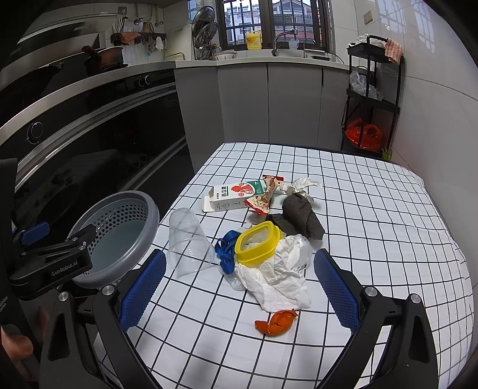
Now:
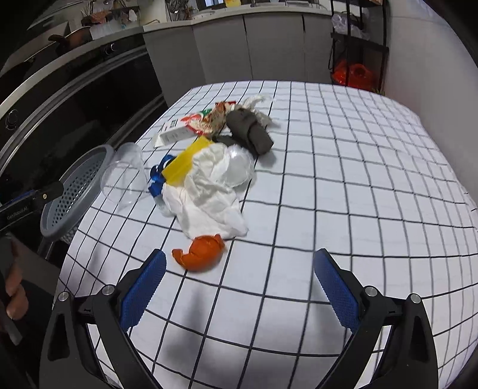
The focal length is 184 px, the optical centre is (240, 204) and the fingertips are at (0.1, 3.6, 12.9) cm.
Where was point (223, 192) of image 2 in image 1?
[296, 277]
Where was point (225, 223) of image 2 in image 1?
[297, 300]
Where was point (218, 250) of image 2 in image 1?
[291, 320]
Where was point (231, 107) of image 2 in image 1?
[279, 183]
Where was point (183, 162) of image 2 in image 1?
[264, 251]
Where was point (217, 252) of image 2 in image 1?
[291, 321]
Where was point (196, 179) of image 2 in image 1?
[277, 267]
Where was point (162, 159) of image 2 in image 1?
[226, 234]
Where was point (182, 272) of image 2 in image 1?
[260, 336]
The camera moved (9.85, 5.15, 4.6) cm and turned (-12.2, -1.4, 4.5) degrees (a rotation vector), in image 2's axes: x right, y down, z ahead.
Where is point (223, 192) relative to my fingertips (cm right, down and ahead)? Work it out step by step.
Match in image 1: (296, 277)
Lens distortion: too large to triangulate
Depth by eye: about 18.1 cm
Right of the camera = (x - centre x) * depth / focal length = (223 - 240) * 18.1 / 184 = -1.7 cm
Down from the camera = (y - centre y) * depth / focal length = (192 - 204) * 18.1 / 184 = -1.2 cm
Offset = (right, down, depth) - fingertips = (-1.7, -1.2, 18.1) - (0.1, 3.6, 12.9) = (-1.8, -4.8, 5.2) cm
If I closed now, would that point be between the fingertips? no
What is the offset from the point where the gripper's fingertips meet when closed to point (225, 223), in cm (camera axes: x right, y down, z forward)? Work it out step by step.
Match in image 1: (297, 300)
Lens distortion: too large to triangulate
Depth by eye: about 17.7 cm
Right of the camera = (x - centre x) * depth / focal length = (225 - 240) * 17.7 / 184 = -1.4 cm
Down from the camera = (y - centre y) * depth / focal length = (223 - 204) * 17.7 / 184 = 1.8 cm
Offset = (right, down, depth) - fingertips = (-1.4, 1.8, 17.7) - (0.1, 3.6, 12.9) = (-1.5, -1.8, 4.8) cm
If I closed now, would that point be between the fingertips? no
